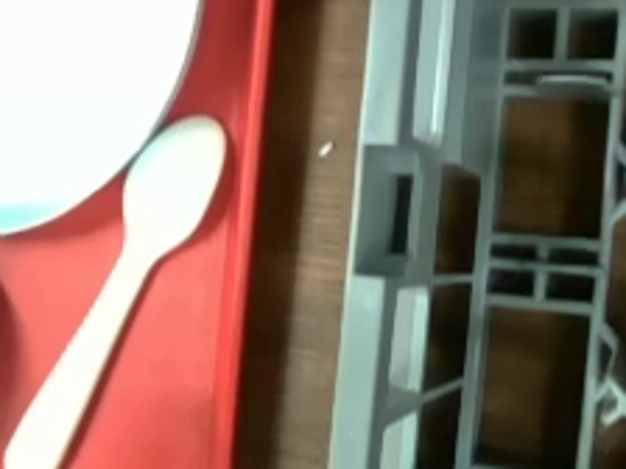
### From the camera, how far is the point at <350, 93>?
12.2 inches.

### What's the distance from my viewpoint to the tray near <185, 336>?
12.9 inches.

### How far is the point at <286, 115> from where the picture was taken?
12.6 inches.

